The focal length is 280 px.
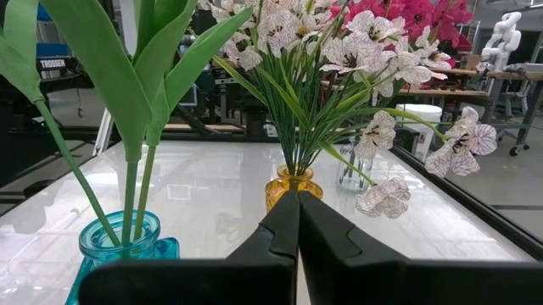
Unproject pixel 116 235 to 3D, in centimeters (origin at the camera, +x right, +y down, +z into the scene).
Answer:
(-9.8, 5.1, 17.1)

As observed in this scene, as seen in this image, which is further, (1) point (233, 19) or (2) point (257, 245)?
(1) point (233, 19)

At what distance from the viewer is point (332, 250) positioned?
0.205 feet

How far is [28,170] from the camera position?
7.985 ft

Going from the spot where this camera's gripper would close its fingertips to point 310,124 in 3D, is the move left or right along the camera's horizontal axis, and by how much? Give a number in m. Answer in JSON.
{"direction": "right", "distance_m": 0.025}

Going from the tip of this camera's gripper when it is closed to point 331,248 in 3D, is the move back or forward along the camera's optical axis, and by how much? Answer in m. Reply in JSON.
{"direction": "back", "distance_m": 0.046}

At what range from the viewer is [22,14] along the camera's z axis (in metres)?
0.173

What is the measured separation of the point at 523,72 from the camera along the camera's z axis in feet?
9.836

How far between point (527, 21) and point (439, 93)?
114.7 cm

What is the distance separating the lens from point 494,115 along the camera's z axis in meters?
3.419

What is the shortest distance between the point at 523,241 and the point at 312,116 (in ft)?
1.181

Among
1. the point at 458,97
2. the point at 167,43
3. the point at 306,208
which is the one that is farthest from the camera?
the point at 458,97

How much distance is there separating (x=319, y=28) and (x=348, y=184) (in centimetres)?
33.7

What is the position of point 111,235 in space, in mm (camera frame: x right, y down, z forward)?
(-98, 50, 166)

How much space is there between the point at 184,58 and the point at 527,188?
3.335 metres

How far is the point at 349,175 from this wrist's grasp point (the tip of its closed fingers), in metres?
0.404

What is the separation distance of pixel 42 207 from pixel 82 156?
24.5cm

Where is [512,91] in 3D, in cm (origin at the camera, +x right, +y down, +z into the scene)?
(288.0, -75.8, 326.4)

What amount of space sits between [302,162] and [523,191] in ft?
10.073

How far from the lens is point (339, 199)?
1.571 ft

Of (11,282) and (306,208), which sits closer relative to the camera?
(306,208)

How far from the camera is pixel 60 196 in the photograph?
44.6cm

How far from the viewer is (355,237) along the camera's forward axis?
2.64 inches

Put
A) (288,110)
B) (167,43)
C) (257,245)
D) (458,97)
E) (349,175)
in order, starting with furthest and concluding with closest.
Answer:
1. (458,97)
2. (349,175)
3. (288,110)
4. (167,43)
5. (257,245)

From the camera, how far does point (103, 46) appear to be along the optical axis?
97mm

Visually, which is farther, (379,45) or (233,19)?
(233,19)

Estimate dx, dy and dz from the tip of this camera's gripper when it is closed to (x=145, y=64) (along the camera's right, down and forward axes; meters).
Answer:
(-0.064, -0.056, 0.005)
